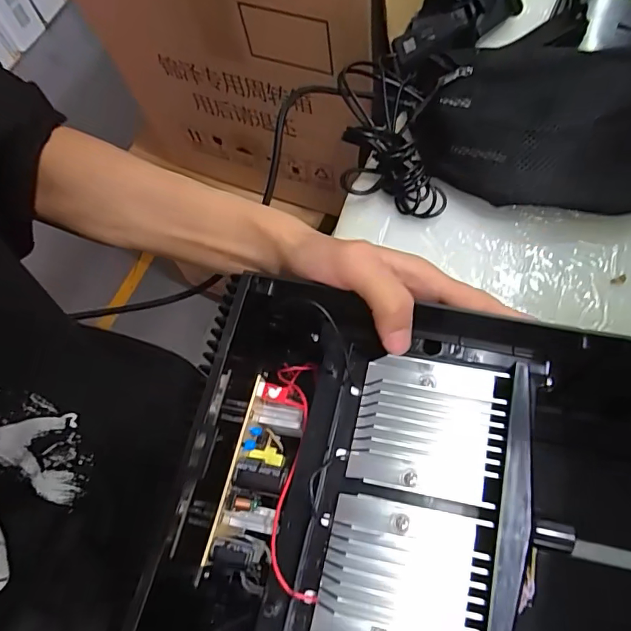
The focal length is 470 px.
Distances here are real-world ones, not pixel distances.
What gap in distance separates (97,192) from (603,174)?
37.3cm

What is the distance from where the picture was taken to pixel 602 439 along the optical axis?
0.307m

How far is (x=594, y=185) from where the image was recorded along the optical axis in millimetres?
365

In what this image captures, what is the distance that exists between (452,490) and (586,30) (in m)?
0.487

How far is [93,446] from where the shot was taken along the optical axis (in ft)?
1.205

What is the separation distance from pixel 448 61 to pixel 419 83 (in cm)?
3.7

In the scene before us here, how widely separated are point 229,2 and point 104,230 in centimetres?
34.8

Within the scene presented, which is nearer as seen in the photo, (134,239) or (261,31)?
(134,239)

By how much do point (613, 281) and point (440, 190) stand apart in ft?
0.533

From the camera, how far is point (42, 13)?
1710 mm

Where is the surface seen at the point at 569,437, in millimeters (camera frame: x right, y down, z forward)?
(183, 87, 317)

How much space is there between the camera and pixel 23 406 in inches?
11.82

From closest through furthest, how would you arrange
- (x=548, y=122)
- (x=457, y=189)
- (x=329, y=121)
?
(x=548, y=122)
(x=457, y=189)
(x=329, y=121)

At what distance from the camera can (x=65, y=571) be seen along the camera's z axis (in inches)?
12.49

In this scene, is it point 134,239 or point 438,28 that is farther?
point 438,28

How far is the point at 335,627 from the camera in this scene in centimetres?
21.1

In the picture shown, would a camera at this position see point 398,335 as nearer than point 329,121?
Yes

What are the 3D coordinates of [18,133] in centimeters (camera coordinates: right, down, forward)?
(-18.4, -11.3, 32.1)

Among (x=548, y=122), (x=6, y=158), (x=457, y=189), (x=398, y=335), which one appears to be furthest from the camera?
(x=457, y=189)

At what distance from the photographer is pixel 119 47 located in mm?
683

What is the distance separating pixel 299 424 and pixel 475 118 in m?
0.295

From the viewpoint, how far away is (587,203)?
37.1 centimetres

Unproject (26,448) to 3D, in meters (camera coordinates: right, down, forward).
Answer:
(-0.180, 0.085, 0.309)
